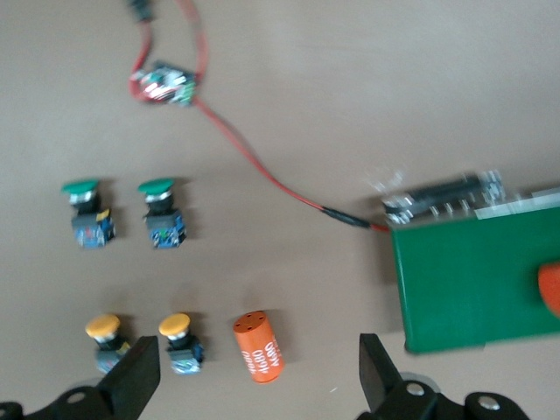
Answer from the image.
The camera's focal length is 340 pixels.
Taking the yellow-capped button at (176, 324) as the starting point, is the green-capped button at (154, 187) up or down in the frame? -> Up
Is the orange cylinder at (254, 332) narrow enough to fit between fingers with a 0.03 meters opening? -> No
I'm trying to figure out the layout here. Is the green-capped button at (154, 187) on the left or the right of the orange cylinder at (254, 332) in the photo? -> Left
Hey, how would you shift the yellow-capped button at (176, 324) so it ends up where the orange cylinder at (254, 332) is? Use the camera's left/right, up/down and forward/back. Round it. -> Right by 0.10 meters, down by 0.00 meters, back by 0.03 meters
